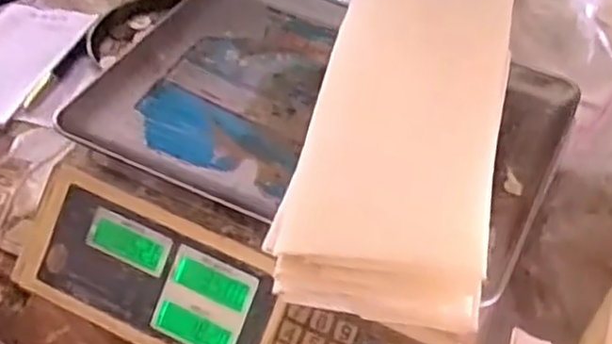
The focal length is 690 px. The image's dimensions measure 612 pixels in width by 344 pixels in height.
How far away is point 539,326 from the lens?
1.702 ft

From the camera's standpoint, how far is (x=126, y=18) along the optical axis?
2.521 ft

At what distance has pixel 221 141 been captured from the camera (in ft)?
1.702

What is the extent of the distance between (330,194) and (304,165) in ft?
0.103

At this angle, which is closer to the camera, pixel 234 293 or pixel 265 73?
pixel 234 293

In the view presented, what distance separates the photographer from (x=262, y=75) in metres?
0.561

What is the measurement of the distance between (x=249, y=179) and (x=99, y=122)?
114 mm

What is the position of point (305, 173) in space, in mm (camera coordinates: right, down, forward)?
(1, 1, 418)

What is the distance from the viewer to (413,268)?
379 millimetres

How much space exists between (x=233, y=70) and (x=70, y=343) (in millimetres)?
249

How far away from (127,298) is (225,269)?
0.075 meters

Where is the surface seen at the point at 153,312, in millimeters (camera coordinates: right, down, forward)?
(-106, 99, 501)

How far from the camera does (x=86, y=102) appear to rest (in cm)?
53.0

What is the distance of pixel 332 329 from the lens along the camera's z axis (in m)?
0.452

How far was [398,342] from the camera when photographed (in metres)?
0.437

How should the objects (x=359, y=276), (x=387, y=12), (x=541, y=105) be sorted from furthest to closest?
(x=541, y=105) > (x=387, y=12) > (x=359, y=276)

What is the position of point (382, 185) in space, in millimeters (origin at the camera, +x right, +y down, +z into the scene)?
(45, 8, 400)

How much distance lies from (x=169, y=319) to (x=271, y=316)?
0.078 meters

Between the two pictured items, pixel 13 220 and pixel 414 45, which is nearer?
pixel 414 45

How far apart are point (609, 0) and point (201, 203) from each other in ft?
1.456

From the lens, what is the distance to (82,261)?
52.6cm

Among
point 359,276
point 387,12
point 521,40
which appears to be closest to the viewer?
point 359,276

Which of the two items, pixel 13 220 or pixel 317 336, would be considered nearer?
pixel 317 336
